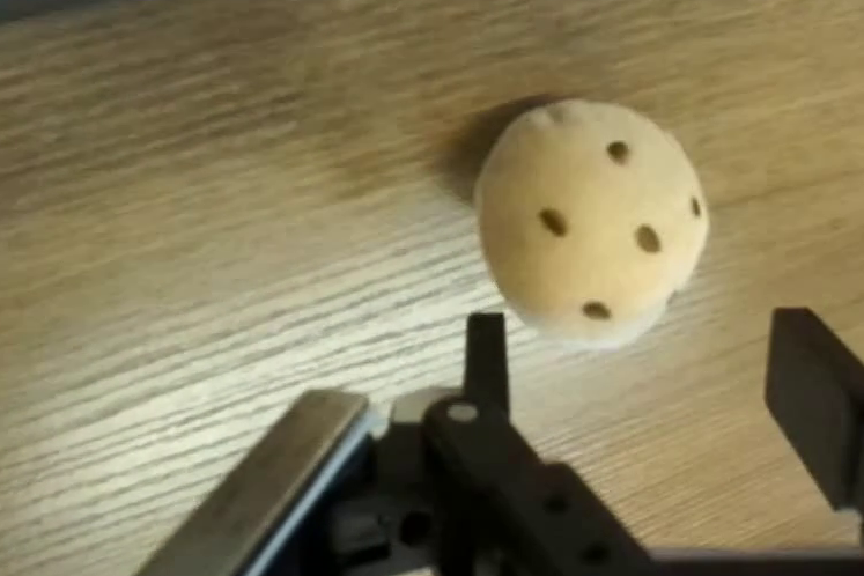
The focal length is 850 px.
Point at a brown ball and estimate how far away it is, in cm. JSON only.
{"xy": [592, 207], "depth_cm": 15.1}
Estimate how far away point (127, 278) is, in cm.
15.9
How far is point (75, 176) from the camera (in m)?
0.144
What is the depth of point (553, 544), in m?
0.088
